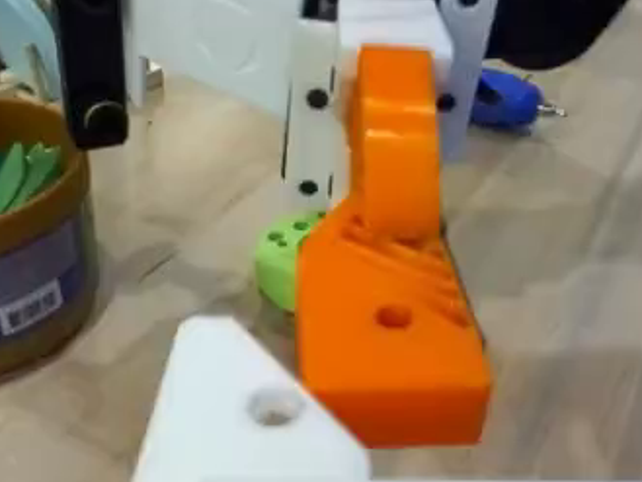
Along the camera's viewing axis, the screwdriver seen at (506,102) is 561 millimetres out.
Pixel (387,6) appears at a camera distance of 218 millimetres.
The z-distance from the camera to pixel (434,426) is 139 millimetres.
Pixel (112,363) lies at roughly 386 millimetres from the camera.
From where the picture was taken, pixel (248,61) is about 283 millimetres away.
